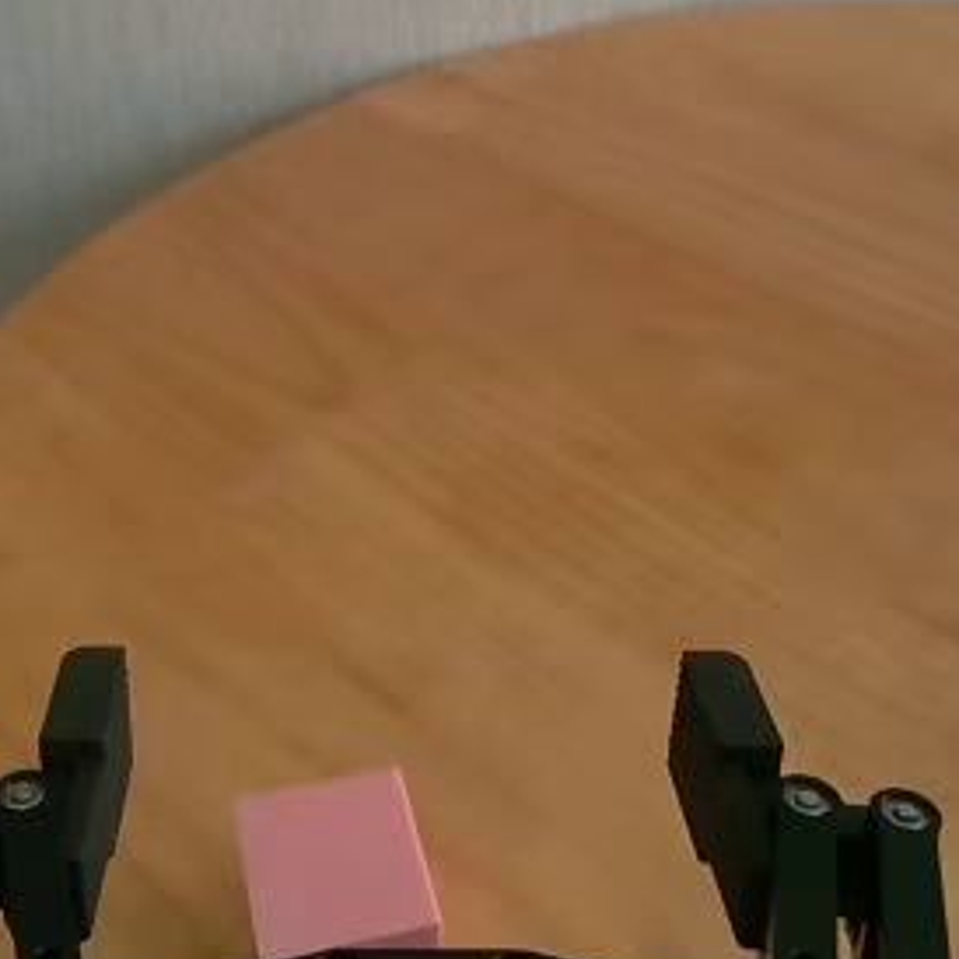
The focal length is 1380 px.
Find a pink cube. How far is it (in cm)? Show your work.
Location: (337, 859)
Opposite edges: (247, 886), (426, 854)
Apparent size = √((426 - 247)² + (886 - 854)²) = 182 px
True size ≈ 3.0 cm
Distance from the camera = focal length × true size / apparent size = 1380 × 3.0 / 182 = 22.7 cm
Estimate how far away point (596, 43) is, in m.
0.485
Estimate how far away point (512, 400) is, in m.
0.352
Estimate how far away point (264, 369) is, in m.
0.370
